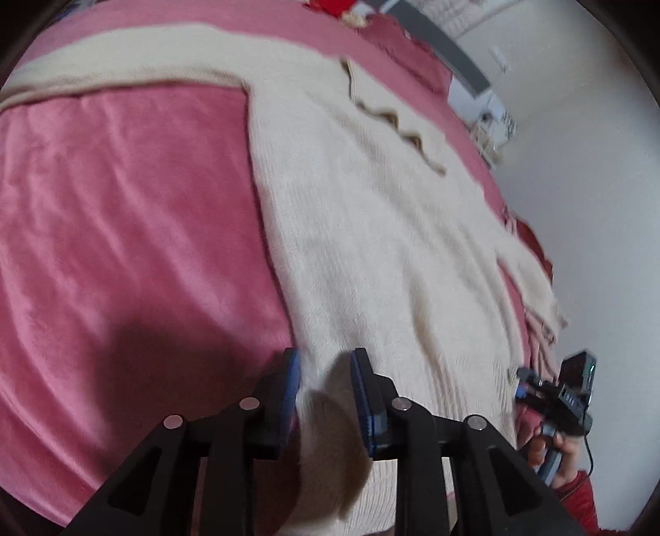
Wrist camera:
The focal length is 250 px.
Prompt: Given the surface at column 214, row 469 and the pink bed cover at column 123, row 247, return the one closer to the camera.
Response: surface at column 214, row 469

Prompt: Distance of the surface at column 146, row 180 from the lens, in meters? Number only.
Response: 0.120

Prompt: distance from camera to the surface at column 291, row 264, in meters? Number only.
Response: 0.149

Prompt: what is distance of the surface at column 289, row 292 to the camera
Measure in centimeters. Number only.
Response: 14.7

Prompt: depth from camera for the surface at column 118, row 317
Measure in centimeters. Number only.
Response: 9.6

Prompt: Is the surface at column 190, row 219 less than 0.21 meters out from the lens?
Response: yes

